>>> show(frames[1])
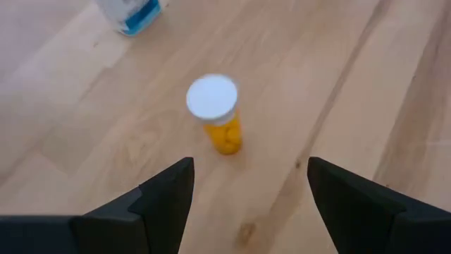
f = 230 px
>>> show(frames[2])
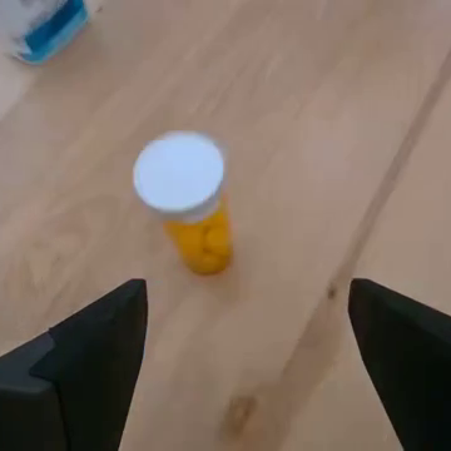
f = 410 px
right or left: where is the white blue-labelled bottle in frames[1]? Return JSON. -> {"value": "left"}
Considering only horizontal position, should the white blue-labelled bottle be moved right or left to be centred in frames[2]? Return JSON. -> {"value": "right"}
